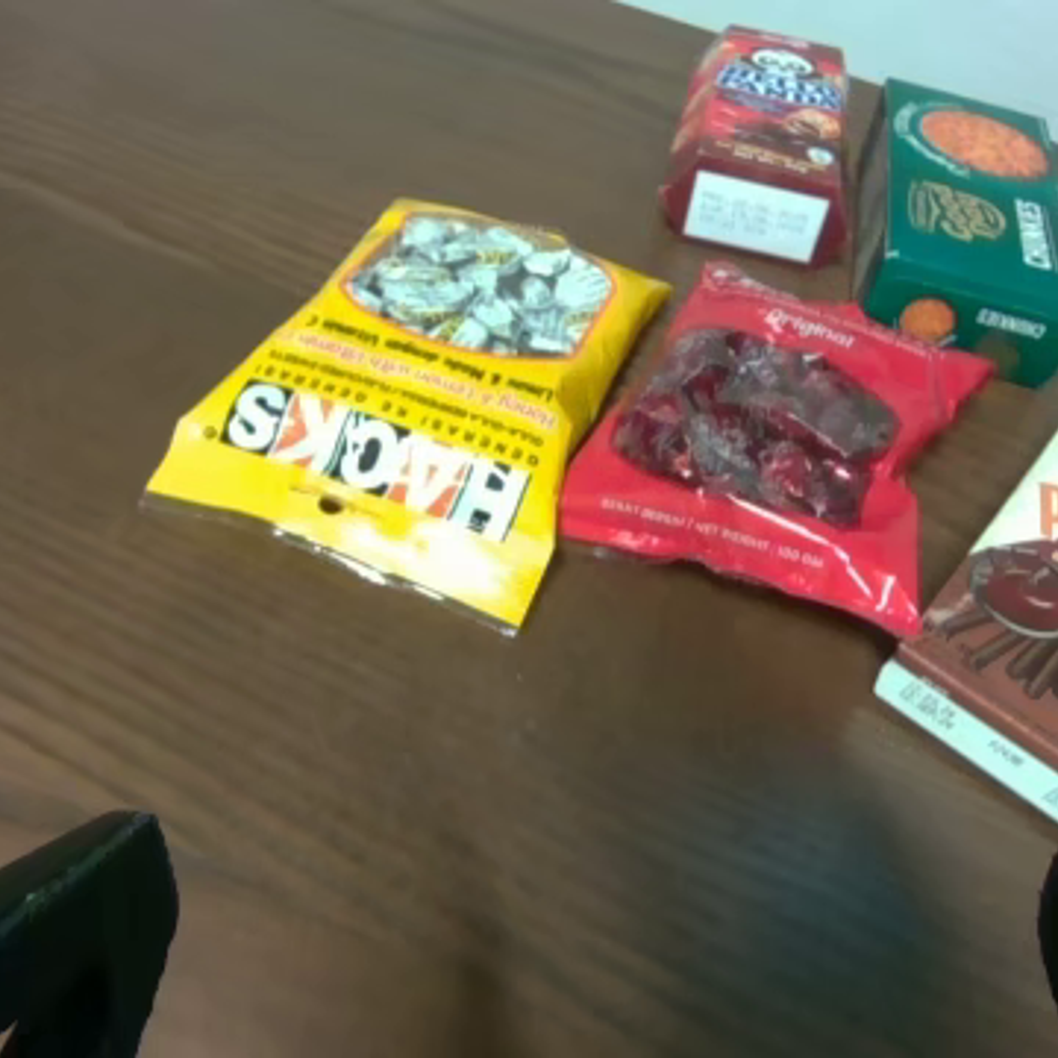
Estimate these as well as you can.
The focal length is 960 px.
Comparing the yellow packet at 395,424 with the teal biscuit box, the object at greater depth is the teal biscuit box.
For the yellow packet at 395,424, the width is 9.9 centimetres.
Going straight from the yellow packet at 395,424 to the red snack packet at 733,474 covers 9.8 centimetres.
